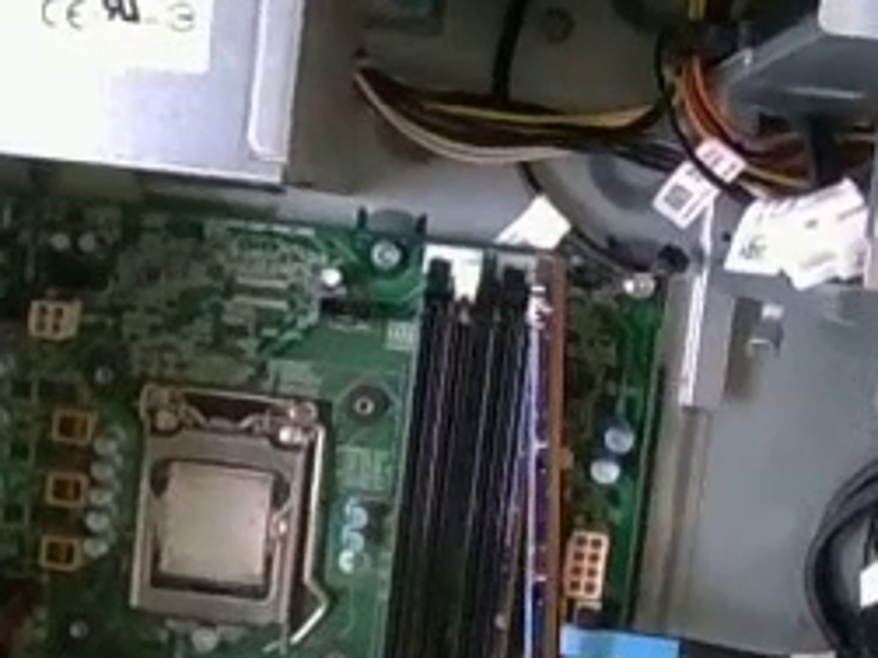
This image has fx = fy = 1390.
Prompt: For a two-finger grasp, how wide is the processor socket seen at x=229, y=477 in m?
Response: 0.048 m.

Prompt: camera to the processor socket seen at x=229, y=477 distance pls
Give it in m.
Response: 0.391 m.

